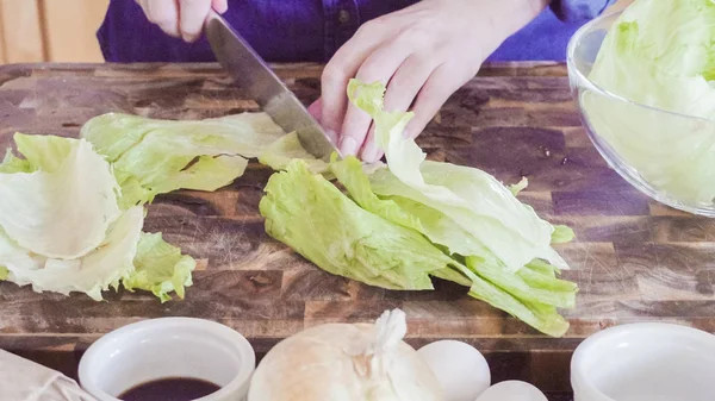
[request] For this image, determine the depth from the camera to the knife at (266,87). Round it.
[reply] 105 centimetres
